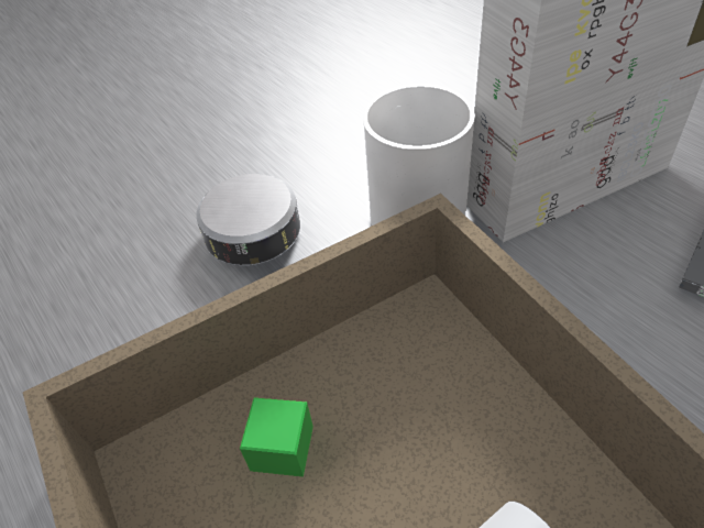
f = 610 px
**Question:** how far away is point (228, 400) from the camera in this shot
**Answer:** Approximately 0.425 m

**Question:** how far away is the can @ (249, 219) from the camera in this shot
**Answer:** Approximately 0.500 m

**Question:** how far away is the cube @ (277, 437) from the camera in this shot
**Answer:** Approximately 0.366 m

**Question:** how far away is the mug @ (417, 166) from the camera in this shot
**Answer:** Approximately 0.446 m

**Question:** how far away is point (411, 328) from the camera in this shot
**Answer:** Approximately 0.454 m

